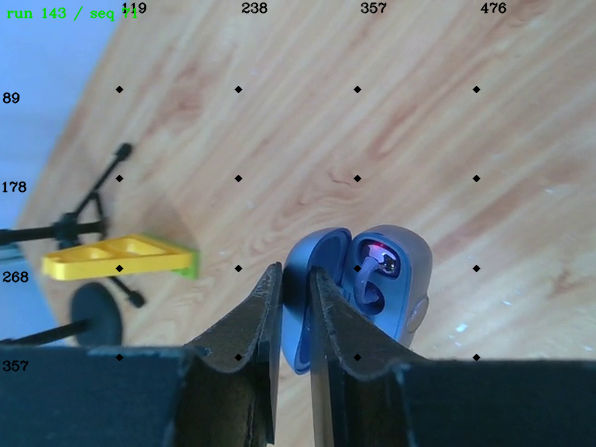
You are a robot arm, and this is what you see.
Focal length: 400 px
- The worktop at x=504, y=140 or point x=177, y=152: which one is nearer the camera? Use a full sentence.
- From the camera's viewpoint, the closer of the worktop at x=504, y=140 and point x=177, y=152 is the worktop at x=504, y=140.
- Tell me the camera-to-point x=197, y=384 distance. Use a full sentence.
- The distance from the camera to point x=197, y=384 is 0.035m.
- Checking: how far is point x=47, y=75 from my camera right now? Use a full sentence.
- Looking through the camera, point x=47, y=75 is about 0.490m away.
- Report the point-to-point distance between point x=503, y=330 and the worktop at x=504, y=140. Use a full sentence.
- As the crow flies, point x=503, y=330 to the worktop at x=504, y=140 is 0.135m.
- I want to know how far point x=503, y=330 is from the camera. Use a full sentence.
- The camera is separated from point x=503, y=330 by 0.287m.
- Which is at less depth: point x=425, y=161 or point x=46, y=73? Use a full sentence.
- Comparing point x=425, y=161 and point x=46, y=73, the smaller distance from the camera belongs to point x=425, y=161.
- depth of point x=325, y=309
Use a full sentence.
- Point x=325, y=309 appears at a camera distance of 0.100m.
